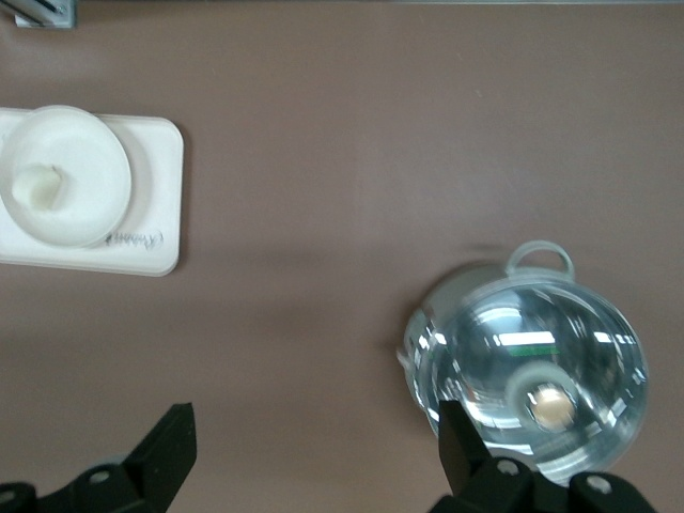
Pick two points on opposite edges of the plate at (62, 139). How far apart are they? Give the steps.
Real size: about 19.9 cm
Opposite edges: (65, 107), (65, 246)
Size in the image = 246 - 107 = 139 px
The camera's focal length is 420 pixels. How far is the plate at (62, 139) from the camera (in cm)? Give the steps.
Distance = focal length * real size / size in the image = 420 * 19.9 / 139 = 60.1 cm
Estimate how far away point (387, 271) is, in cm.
58.5
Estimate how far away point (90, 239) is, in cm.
60.3
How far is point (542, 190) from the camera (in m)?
0.560
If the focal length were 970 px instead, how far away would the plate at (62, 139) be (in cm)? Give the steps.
Distance = focal length * real size / size in the image = 970 * 19.9 / 139 = 138.9 cm
